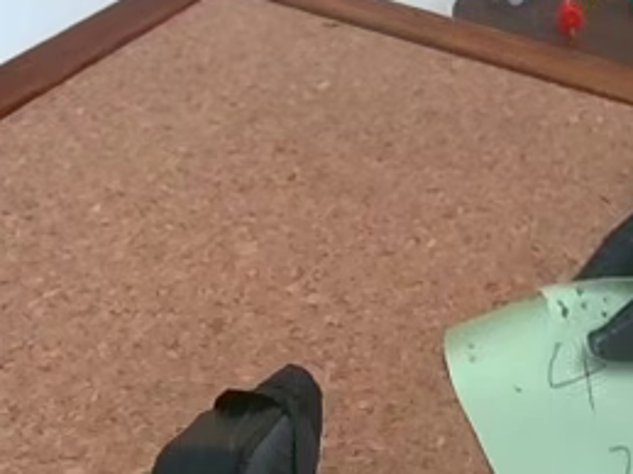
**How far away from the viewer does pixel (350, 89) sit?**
Approx. 10.7 inches.

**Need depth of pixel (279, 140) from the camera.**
Approx. 9.9 inches.

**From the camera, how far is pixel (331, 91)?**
Approx. 10.7 inches.

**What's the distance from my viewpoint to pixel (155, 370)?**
Approx. 7.4 inches.

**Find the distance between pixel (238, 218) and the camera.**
Approx. 8.9 inches.

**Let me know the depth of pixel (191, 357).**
Approx. 7.5 inches.

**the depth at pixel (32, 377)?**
Approx. 7.4 inches.

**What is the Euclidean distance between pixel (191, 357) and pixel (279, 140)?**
Approx. 3.1 inches.

